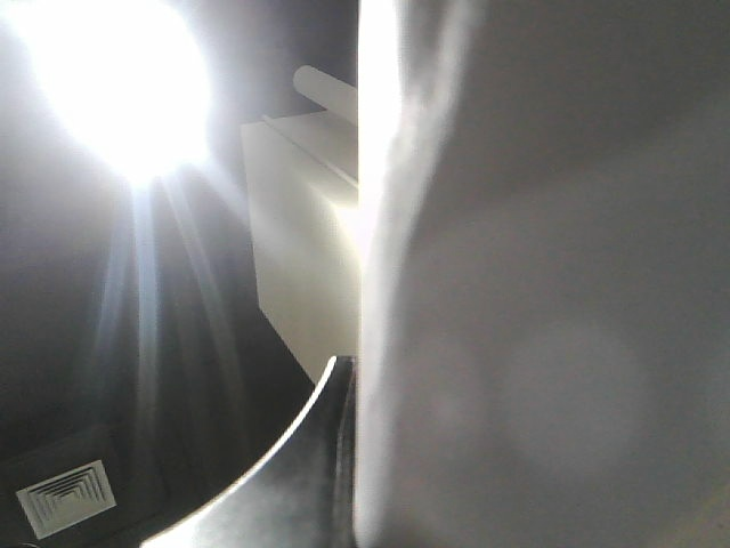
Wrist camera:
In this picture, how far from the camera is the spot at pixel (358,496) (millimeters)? 74 mm
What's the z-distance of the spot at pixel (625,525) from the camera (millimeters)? 59 mm
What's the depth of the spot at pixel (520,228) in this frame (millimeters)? 61 mm
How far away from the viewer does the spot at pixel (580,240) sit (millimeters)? 56 mm
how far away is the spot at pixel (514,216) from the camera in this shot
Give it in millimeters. 61 mm
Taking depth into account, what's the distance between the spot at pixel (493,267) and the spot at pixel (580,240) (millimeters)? 10 mm
